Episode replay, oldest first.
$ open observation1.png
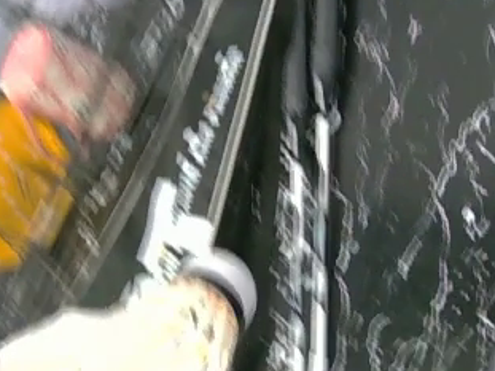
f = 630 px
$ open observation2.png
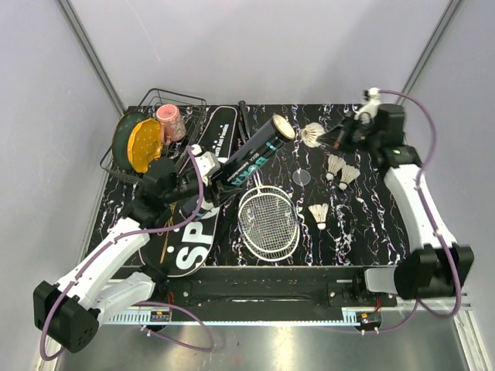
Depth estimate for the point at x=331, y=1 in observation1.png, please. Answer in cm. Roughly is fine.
46 cm.

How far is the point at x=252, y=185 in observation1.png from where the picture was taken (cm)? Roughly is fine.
49 cm.

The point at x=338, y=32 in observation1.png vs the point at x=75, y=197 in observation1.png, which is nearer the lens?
The point at x=338, y=32 in observation1.png.

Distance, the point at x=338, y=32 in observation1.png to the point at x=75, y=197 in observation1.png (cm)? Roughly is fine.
31 cm.

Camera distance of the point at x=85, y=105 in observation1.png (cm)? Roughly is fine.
59 cm.

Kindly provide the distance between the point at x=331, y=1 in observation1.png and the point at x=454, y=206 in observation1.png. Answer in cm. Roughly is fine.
18 cm.

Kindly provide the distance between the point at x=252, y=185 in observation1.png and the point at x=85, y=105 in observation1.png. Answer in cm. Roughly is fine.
20 cm.

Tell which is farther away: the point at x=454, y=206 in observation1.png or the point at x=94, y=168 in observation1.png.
The point at x=94, y=168 in observation1.png.

